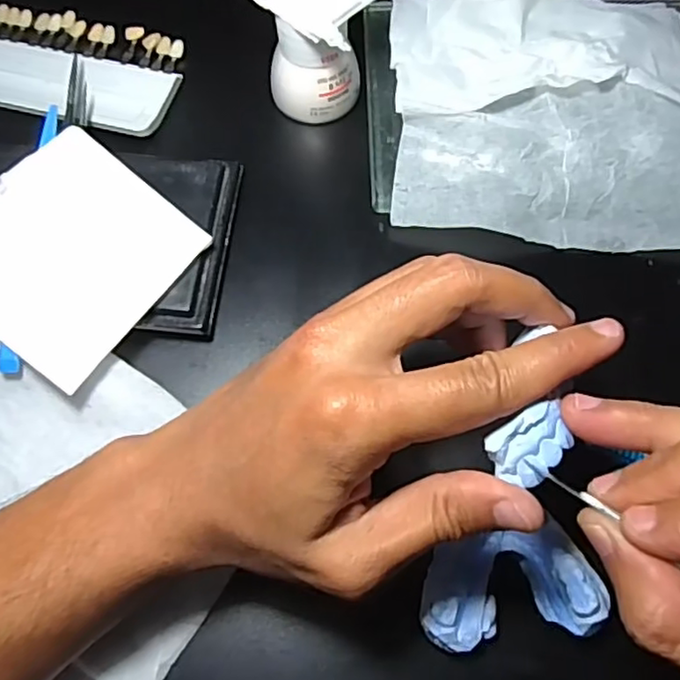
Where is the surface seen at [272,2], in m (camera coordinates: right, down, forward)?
(-0.033, -0.165, 0.296)

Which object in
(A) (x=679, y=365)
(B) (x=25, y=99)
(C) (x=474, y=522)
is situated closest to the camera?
(C) (x=474, y=522)

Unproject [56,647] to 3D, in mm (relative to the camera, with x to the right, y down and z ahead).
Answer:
(-91, 98, 214)

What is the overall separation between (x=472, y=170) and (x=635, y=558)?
21.5 centimetres

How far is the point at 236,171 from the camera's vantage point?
324mm

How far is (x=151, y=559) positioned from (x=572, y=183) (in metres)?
0.258

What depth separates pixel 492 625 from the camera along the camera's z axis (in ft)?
0.811

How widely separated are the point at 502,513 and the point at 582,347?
55 mm

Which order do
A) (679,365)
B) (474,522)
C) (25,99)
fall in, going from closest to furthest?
(474,522) < (679,365) < (25,99)

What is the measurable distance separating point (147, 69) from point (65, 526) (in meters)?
0.260

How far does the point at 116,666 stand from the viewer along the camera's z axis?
0.252 metres

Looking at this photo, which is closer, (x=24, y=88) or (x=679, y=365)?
(x=679, y=365)

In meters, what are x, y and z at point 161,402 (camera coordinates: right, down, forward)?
(-0.079, 0.027, 0.286)

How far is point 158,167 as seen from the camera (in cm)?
31.7

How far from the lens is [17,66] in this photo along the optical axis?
14.09 inches

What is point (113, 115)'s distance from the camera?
0.340 m

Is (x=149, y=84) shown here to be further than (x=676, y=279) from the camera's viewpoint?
Yes

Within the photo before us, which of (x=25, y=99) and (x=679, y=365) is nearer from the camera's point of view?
(x=679, y=365)

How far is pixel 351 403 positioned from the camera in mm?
181

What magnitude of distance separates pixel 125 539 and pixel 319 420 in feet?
0.267

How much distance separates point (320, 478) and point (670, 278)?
223 millimetres

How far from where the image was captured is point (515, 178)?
1.055 ft

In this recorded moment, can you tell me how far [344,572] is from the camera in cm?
19.7
